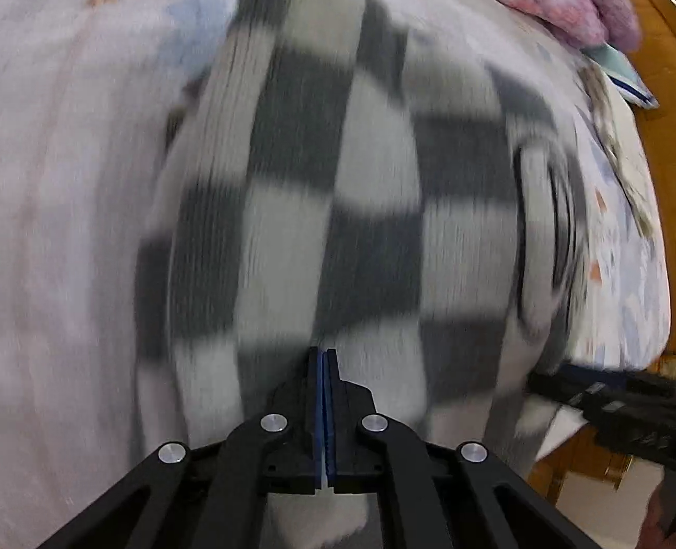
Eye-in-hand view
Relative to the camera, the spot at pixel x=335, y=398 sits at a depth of 9.0 centimetres.
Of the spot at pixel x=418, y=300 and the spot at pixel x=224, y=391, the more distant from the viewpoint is the spot at pixel x=418, y=300.
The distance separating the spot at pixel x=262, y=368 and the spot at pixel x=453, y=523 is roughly 8.0 centimetres.
